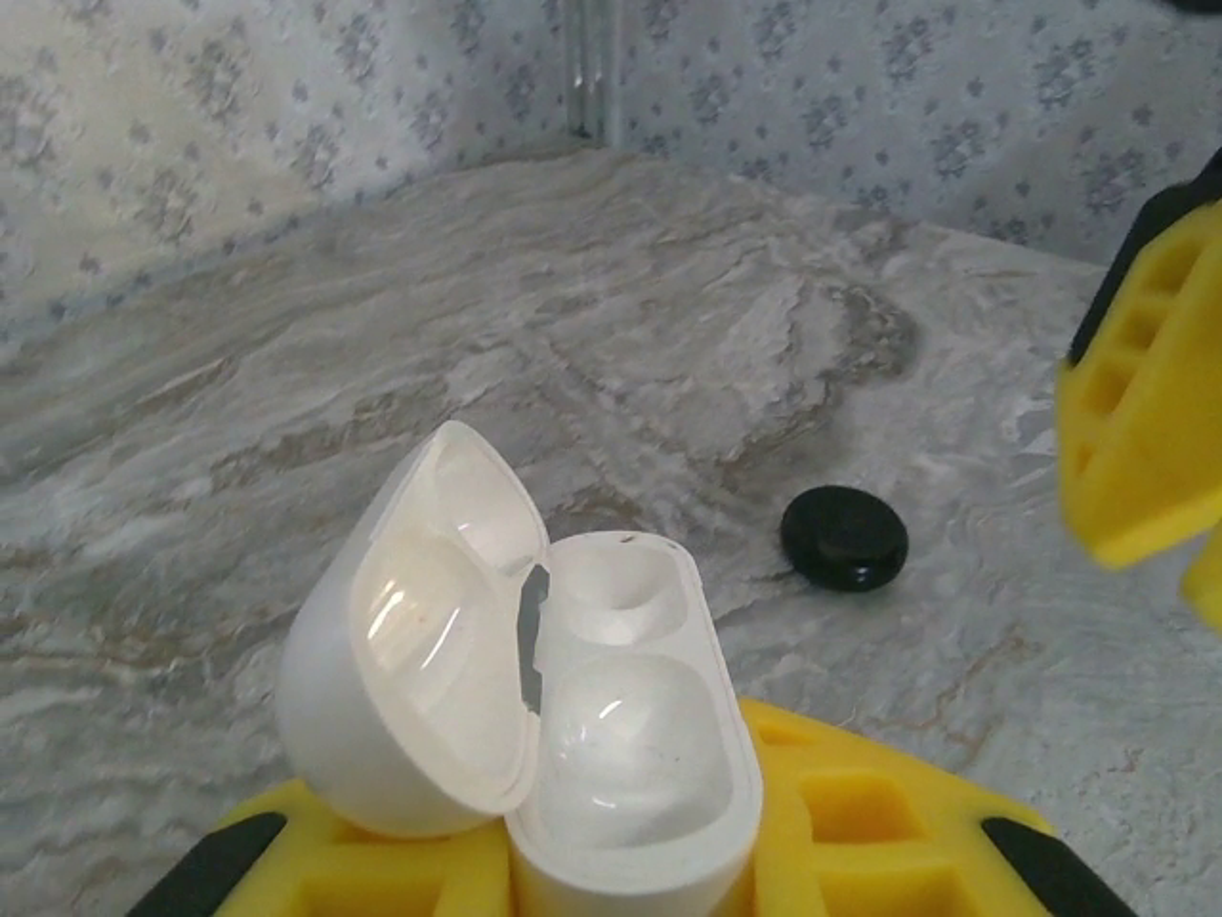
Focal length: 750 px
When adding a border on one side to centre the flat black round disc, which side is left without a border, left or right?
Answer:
Left
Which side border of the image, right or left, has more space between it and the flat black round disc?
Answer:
Left
